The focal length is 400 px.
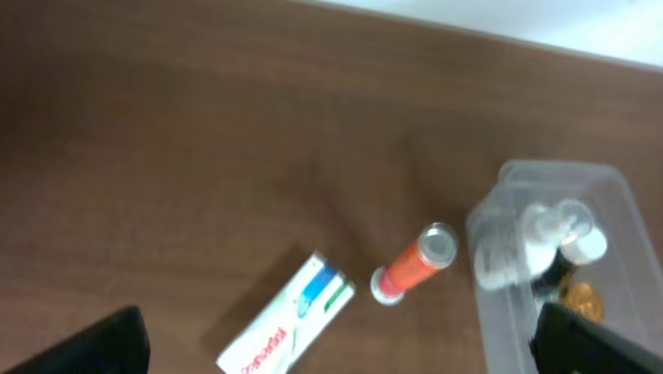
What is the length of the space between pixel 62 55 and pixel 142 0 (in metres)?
0.12

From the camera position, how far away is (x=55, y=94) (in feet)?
1.44

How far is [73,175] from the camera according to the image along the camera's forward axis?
1.330 feet

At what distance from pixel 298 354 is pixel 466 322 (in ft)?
0.56

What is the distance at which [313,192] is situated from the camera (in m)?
0.43

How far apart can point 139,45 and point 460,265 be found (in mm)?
449

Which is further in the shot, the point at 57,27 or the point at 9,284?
the point at 57,27

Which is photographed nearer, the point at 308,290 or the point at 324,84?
the point at 308,290

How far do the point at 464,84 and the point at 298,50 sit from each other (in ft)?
0.73

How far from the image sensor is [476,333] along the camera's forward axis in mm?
391

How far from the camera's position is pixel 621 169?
503 millimetres

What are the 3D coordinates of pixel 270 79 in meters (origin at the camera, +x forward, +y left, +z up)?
(0.488, 0.074, 0.130)

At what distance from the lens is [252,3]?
1.762ft

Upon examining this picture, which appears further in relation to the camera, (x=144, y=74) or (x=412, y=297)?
(x=144, y=74)

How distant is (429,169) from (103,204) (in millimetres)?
346

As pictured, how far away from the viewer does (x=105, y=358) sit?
8.0cm

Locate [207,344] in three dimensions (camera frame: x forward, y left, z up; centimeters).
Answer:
(35.6, 10.9, -13.9)

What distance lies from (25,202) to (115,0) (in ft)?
0.91

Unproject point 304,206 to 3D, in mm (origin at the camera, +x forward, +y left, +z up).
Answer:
(424, 27, -20)

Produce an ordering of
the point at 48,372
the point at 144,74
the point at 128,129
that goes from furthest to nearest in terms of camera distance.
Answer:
the point at 144,74, the point at 128,129, the point at 48,372

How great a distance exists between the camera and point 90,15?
0.49 metres

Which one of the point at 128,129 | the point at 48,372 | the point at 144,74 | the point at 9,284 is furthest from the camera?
the point at 144,74

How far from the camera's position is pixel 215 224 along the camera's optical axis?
0.40m
